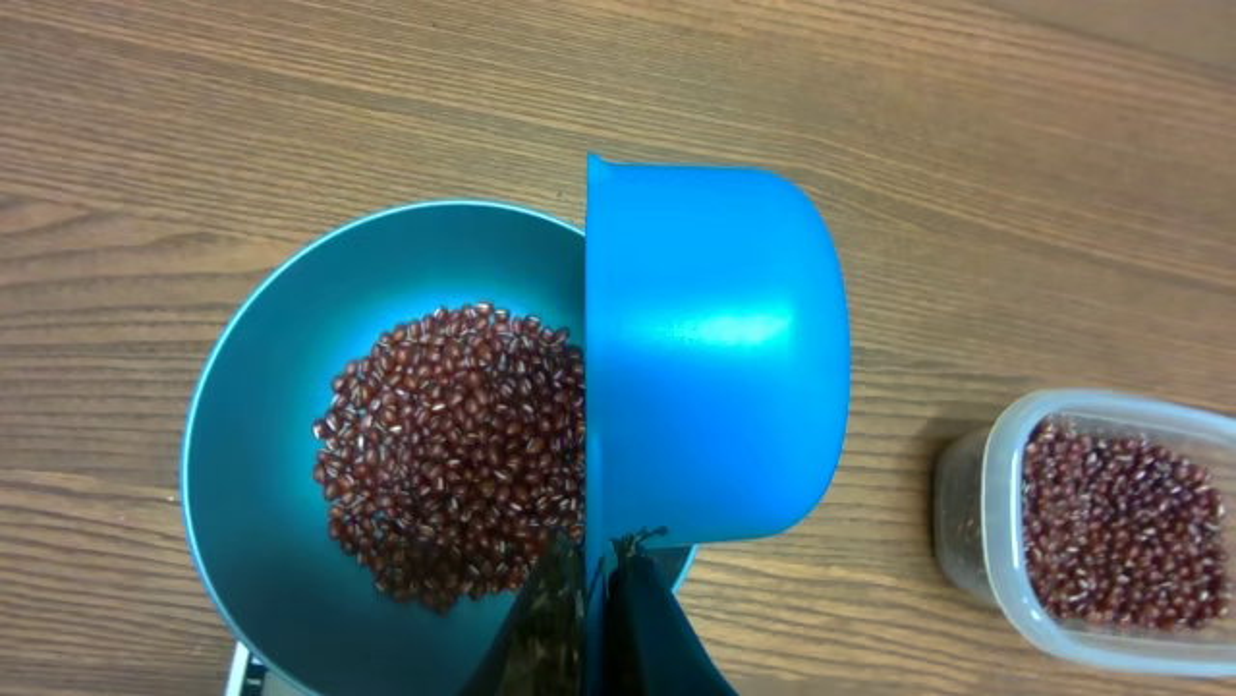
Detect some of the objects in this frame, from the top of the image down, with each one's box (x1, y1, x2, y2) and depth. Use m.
1. teal bowl: [182, 201, 585, 696]; 0.203 m
2. clear plastic container: [935, 391, 1236, 677]; 0.290 m

